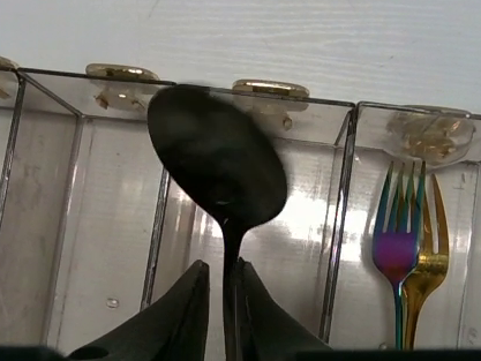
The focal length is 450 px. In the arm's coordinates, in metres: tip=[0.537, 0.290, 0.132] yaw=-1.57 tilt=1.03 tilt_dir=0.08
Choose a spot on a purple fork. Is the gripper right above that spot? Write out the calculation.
Purple fork: at (396, 235)
Where the gripper would land: (255, 278)
Error right in the picture ~ 0.074 m
Error up in the picture ~ 0.022 m
Picture right, in the arm's axes = (cos(yaw), sin(yaw)) = (cos(-1.57), sin(-1.57)) = (0.001, -1.000)
Picture up, in the arm's axes = (-sin(yaw), cos(yaw)) = (1.000, 0.001)
Move = error right * picture right + error up * picture up = 0.074 * (0.001, -1.000) + 0.022 * (1.000, 0.001) = (0.022, -0.074) m
Target = tip + move = (0.537, 0.290) + (0.022, -0.074) = (0.559, 0.216) m
Length of the move = sqrt(0.022**2 + (-0.074)**2) = 0.077 m
Lined up (within 0.02 m)? 0.077 >= 0.02, so no
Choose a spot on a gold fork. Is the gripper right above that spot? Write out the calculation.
Gold fork: at (427, 278)
Where the gripper would land: (255, 278)
Error right in the picture ~ 0.088 m
Error up in the picture ~ 0.001 m
Picture right, in the arm's axes = (cos(yaw), sin(yaw)) = (cos(-1.57), sin(-1.57)) = (0.001, -1.000)
Picture up, in the arm's axes = (-sin(yaw), cos(yaw)) = (1.000, 0.001)
Move = error right * picture right + error up * picture up = 0.088 * (0.001, -1.000) + 0.001 * (1.000, 0.001) = (0.001, -0.088) m
Target = tip + move = (0.537, 0.290) + (0.001, -0.088) = (0.538, 0.202) m
Length of the move = sqrt(0.001**2 + (-0.088)**2) = 0.088 m
Lined up (within 0.02 m)? 0.088 >= 0.02, so no
